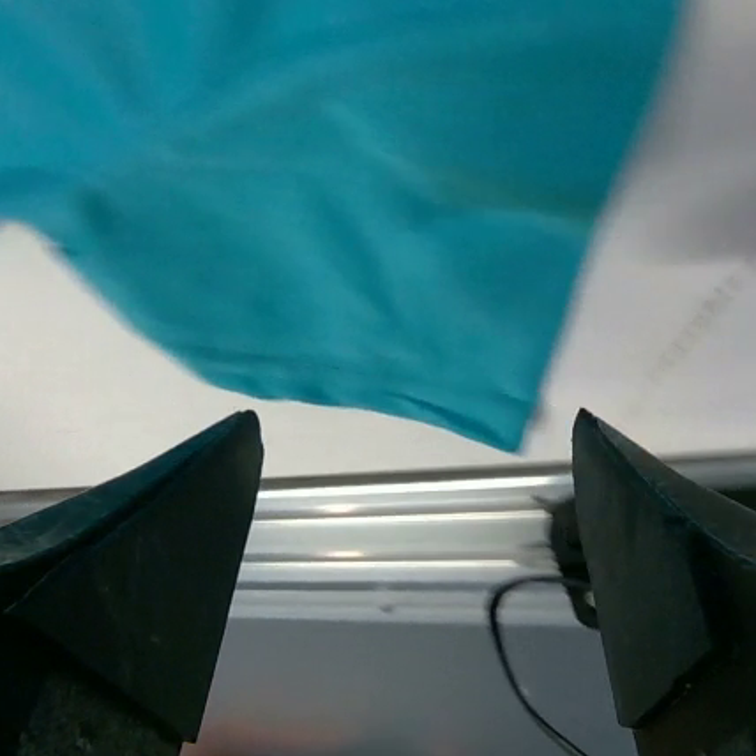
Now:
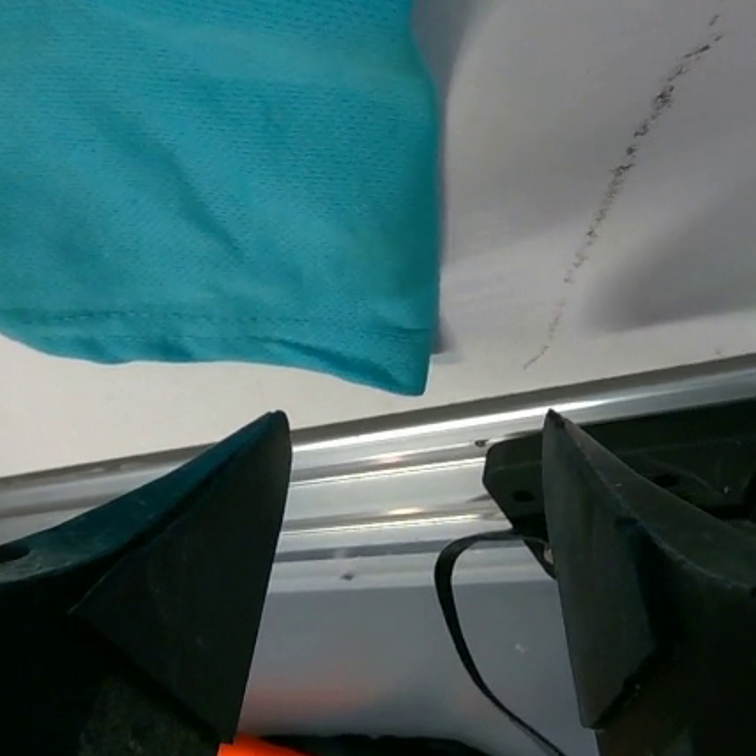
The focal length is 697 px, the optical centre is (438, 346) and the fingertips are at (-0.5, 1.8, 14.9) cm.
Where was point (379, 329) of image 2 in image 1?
[493, 397]
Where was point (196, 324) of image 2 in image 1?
[345, 376]
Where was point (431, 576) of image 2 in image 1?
[477, 614]
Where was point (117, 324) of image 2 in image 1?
[279, 368]
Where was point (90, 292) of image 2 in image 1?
[265, 340]
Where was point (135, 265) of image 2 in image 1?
[308, 324]
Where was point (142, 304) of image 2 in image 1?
[305, 355]
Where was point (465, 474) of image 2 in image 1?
[523, 523]
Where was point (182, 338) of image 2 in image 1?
[328, 385]
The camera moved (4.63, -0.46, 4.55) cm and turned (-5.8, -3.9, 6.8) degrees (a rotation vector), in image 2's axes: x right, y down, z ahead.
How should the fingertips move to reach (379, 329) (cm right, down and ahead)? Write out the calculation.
In image 1: (493, 397)
Lens distortion: small
Without the rotation = (493, 397) rotated by (5.8, 3.9, -6.8) degrees = (542, 317)
Parallax in x = 542 - 379 = 163 px
Pixels from centre = 542 - 438 = 104 px
Depth = (focal length * move right - pixels from centre * move ahead) / parallax = (697 * 4.63 - 104 * 4.55) / 163 = (3227.11 - 473.2) / 163 = 2753.91 / 163 = 16.9 cm
Right of the camera = (x - centre x) * depth / focal length = (379 - 438) * 16.9 / 697 = -1.4 cm
Down from the camera = (y - centre y) * depth / focal length = (329 - 346) * 16.9 / 697 = -0.4 cm
From the fingertips = (right, down, depth) - fingertips = (-1.4, -0.4, 16.9) - (-0.5, 1.8, 14.9) = (-0.9, -2.2, 2.0) cm
If I closed now, would that point be between the fingertips? no
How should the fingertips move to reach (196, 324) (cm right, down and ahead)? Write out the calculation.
In image 1: (345, 376)
Lens distortion: small
Without the rotation = (345, 376) rotated by (5.8, 3.9, -6.8) degrees = (393, 313)
Parallax in x = 393 - 196 = 197 px
Pixels from centre = 393 - 438 = -45 px
Depth = (focal length * move right - pixels from centre * move ahead) / parallax = (697 * 4.63 - (-45) * 4.55) / 197 = (3227.11 - (-204.75)) / 197 = 3431.86 / 197 = 17.4 cm
Right of the camera = (x - centre x) * depth / focal length = (196 - 438) * 17.4 / 697 = -6.0 cm
Down from the camera = (y - centre y) * depth / focal length = (324 - 346) * 17.4 / 697 = -0.5 cm
From the fingertips = (right, down, depth) - fingertips = (-6.0, -0.5, 17.4) - (-0.5, 1.8, 14.9) = (-5.5, -2.3, 2.5) cm
If I closed now, would that point be between the fingertips? no
